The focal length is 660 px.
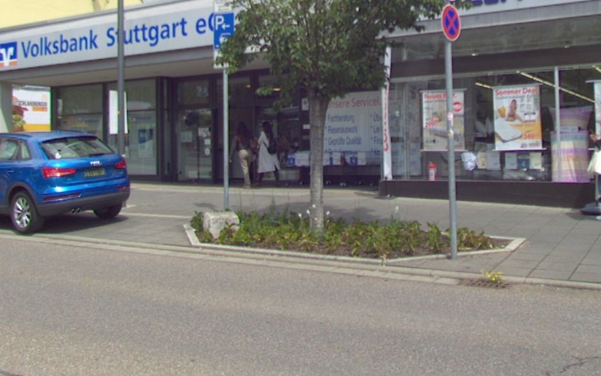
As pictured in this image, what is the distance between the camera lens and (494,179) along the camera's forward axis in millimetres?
14956

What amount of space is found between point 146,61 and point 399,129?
669cm

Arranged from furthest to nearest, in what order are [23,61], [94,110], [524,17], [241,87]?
[94,110] → [241,87] → [23,61] → [524,17]

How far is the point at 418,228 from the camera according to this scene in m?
9.26

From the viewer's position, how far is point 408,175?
14.6 meters

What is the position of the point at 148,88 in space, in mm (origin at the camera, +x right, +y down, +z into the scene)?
(-4617, -2923, 19660)

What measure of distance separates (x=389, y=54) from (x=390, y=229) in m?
2.89

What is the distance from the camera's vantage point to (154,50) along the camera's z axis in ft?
52.5

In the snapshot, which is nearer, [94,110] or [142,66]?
[142,66]

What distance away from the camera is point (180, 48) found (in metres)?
15.5

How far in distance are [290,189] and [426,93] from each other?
4941 millimetres

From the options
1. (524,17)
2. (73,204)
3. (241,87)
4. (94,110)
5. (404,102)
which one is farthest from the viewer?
(94,110)

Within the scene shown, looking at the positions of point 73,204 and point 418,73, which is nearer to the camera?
point 73,204

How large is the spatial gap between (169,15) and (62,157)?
6520mm

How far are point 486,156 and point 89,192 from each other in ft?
29.3

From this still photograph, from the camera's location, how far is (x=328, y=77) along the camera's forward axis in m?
8.81

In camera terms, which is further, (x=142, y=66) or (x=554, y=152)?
(x=142, y=66)

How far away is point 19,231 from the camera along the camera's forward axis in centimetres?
1046

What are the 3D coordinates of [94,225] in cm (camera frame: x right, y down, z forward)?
(-358, 62, 1151)

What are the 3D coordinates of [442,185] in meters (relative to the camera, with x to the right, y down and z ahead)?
(2.76, -0.06, 12.77)

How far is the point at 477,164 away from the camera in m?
12.8

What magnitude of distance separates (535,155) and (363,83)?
5891 mm

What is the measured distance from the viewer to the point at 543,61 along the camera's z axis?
11587 millimetres
